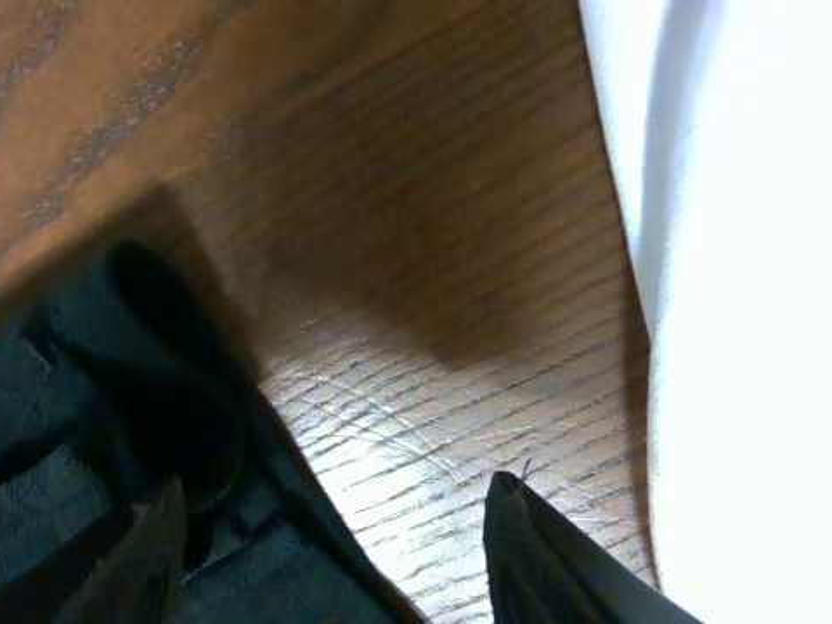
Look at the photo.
### From the viewpoint of the camera, is the white cloth seen at 747,84 to the right or left of the black garment seen at 70,482?
(A) left (B) right
B

### Picture-wise, does getting the white cloth seen at 747,84 to the black garment seen at 70,482 require moving it down or up?
(A) down (B) up
A

